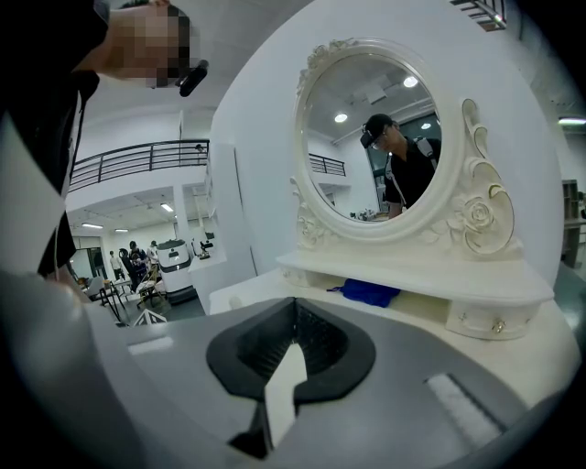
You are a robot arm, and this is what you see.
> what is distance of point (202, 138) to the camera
11.0 ft
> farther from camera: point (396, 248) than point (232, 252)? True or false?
False
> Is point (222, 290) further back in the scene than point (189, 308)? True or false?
False
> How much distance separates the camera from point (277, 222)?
2.6 ft
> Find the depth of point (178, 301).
5.7 ft
